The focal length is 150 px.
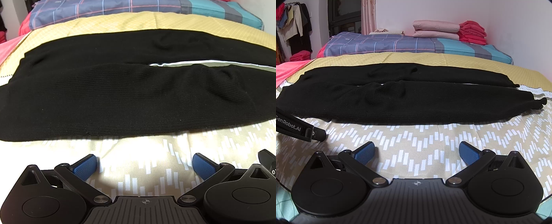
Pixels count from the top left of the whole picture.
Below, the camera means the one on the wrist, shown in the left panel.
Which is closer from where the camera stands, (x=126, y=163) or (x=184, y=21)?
(x=126, y=163)

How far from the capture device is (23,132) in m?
0.16

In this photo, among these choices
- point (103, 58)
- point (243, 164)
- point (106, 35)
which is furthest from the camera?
point (106, 35)

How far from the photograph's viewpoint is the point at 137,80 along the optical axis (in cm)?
19.5

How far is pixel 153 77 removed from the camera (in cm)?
20.2

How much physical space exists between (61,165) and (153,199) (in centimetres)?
7.3

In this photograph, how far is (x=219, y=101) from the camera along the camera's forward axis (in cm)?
17.4

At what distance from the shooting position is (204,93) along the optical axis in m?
0.18

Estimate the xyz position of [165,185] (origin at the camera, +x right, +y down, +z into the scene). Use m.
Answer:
(0.026, 0.069, 0.126)

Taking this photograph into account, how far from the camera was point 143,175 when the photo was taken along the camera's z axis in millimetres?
133

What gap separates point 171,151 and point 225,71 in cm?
15.5

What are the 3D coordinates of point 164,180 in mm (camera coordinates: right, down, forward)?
(24, 65, 129)

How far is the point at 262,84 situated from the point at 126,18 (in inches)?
15.27

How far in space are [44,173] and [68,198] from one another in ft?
0.14

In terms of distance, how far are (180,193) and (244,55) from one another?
33.5cm

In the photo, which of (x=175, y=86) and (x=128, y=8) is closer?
(x=175, y=86)

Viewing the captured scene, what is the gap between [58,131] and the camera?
0.541 feet

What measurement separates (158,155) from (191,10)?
0.95 m

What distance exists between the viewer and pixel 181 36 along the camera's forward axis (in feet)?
1.01

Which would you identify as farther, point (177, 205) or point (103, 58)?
point (103, 58)

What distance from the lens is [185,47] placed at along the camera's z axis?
281 millimetres

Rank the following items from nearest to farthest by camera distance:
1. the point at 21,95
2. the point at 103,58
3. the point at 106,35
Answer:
the point at 21,95 < the point at 103,58 < the point at 106,35

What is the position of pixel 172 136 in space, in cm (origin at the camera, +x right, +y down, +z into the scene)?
(3.8, 2.7, 16.0)
